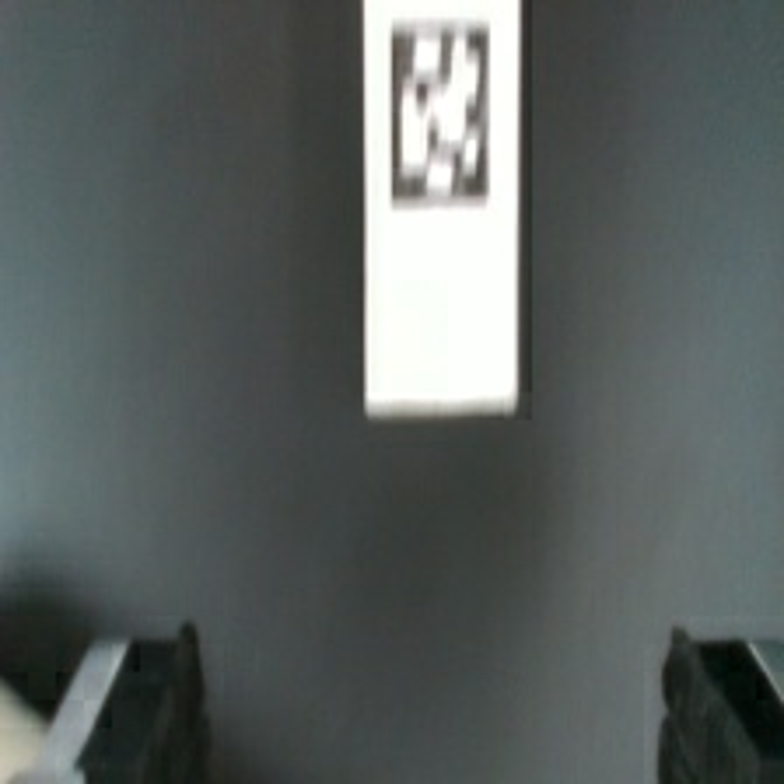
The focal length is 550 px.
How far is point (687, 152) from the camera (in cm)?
14.2
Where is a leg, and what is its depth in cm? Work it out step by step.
Position in the image: (446, 299)
Edges: (365, 210), (519, 210)
Apparent size = 519 − 365 = 154 px
True size ≈ 3.0 cm
Distance = focal length × true size / apparent size = 550 × 3.0 / 154 = 10.7 cm
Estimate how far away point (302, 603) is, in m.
0.139
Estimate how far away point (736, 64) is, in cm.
14.2
